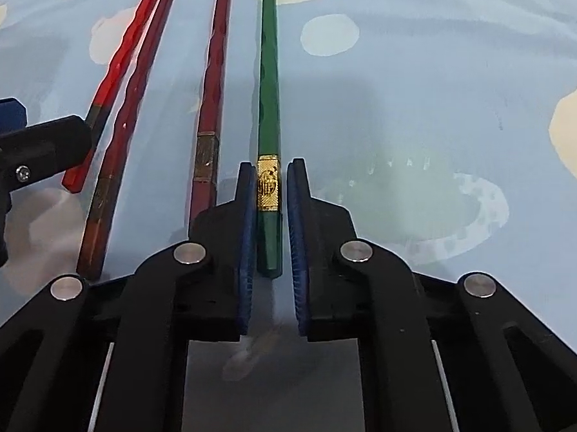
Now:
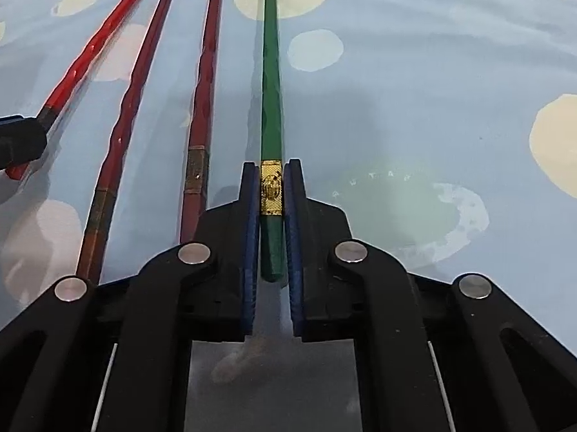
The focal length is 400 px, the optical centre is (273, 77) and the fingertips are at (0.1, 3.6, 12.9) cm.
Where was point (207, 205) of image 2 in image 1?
[216, 194]
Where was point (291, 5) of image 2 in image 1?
out of view
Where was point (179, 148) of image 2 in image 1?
[187, 134]
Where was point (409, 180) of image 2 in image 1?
[428, 169]
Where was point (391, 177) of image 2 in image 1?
[410, 166]
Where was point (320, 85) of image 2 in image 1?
[334, 71]
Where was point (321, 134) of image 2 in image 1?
[336, 121]
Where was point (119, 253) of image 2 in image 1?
[124, 242]
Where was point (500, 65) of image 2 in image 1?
[518, 54]
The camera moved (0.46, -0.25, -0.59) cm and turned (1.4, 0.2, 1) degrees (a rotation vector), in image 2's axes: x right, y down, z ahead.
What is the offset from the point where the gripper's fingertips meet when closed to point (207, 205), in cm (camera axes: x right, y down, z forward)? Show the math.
In image 1: (216, 194)
Lens distortion: small
Without the rotation = (216, 194) rotated by (-1.4, -0.2, -1) degrees = (216, 206)
Disparity in x = 216 - 207 = 9 px, too small to triangulate
Depth ~ 13.6 cm
Right of the camera ~ -2.4 cm
Down from the camera ~ 4.6 cm
From the fingertips = (right, down, depth) - fingertips = (-2.4, 4.6, 13.6) - (0.1, 3.6, 12.9) = (-2.5, 1.0, 0.7) cm
Would the fingertips close on that exact spot? maybe
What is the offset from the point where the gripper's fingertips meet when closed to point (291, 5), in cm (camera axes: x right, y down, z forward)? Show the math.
In image 1: out of view, so can't triangulate
Depth ~ 19.7 cm
Right of the camera = (x - centre x) * depth / focal length = (291 - 273) * 19.7 / 400 = 0.9 cm
Down from the camera = (y - centre y) * depth / focal length = (5 - 77) * 19.7 / 400 = -3.5 cm
From the fingertips = (right, down, depth) - fingertips = (0.9, -3.5, 19.7) - (0.1, 3.6, 12.9) = (0.8, -7.1, 6.8) cm
Would the fingertips close on that exact spot? no
